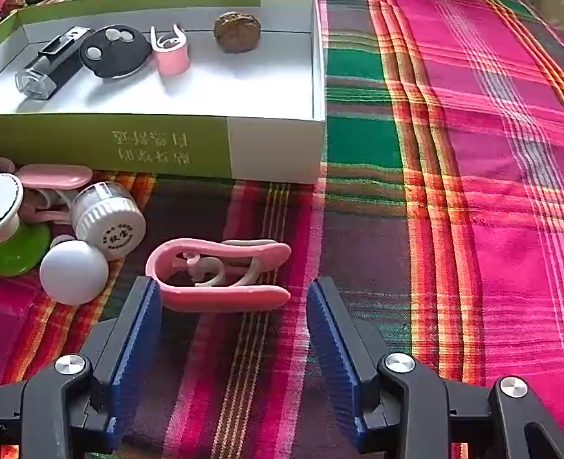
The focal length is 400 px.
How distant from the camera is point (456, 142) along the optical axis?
0.636 feet

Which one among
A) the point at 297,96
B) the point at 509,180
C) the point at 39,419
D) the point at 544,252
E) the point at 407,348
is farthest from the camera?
the point at 297,96

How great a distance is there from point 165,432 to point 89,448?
0.172 feet

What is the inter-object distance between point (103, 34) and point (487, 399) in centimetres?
26.5

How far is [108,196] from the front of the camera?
0.14 m

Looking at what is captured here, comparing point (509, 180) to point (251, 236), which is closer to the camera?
point (251, 236)

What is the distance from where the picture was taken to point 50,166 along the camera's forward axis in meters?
0.15

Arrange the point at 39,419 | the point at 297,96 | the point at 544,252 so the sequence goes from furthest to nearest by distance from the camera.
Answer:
the point at 297,96 → the point at 544,252 → the point at 39,419

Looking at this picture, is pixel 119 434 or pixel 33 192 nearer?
pixel 119 434

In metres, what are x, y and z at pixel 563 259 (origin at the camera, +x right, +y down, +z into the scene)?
(0.132, 0.018, 0.152)

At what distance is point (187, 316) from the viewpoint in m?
0.14

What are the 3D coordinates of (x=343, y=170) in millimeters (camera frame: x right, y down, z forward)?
(28, -26, 180)

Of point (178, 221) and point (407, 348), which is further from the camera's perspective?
point (178, 221)

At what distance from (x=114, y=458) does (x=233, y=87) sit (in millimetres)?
192

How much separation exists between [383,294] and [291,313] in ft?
0.11

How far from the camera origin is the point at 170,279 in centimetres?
13.8

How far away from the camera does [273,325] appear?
0.14 m

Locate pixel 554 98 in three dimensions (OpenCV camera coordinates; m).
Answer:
(0.202, -0.086, 0.228)

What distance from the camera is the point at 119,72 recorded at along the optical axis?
212mm

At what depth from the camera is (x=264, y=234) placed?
15.9 centimetres

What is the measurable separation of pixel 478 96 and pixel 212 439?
0.766 feet

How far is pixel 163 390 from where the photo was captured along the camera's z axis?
0.12m

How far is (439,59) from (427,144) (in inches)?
3.82
